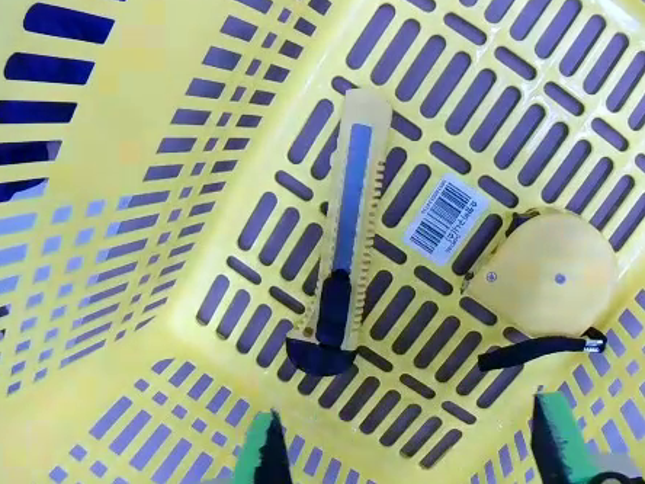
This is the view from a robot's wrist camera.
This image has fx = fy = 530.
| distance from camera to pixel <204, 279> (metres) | 0.280 |
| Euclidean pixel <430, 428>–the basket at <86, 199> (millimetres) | 212 |
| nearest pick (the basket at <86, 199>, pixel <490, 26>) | basket at <86, 199> |
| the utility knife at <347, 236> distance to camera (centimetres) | 24.7 |
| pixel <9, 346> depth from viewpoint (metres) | 0.165 |
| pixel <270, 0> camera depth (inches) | 6.9 |
